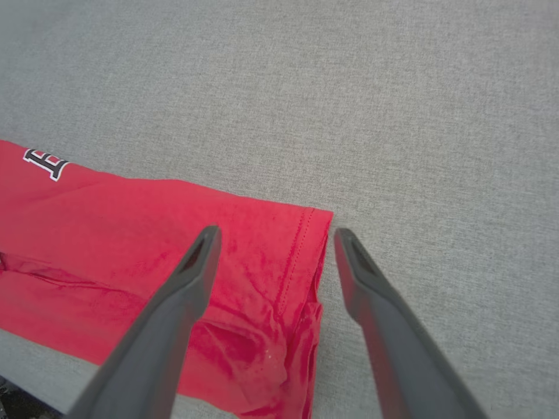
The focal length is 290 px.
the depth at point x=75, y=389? 20.2 cm
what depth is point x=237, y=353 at 16.9 cm
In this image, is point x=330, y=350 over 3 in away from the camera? yes
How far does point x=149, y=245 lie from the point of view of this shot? 19.2 cm
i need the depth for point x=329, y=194 19.6 cm
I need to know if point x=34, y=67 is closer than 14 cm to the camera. no
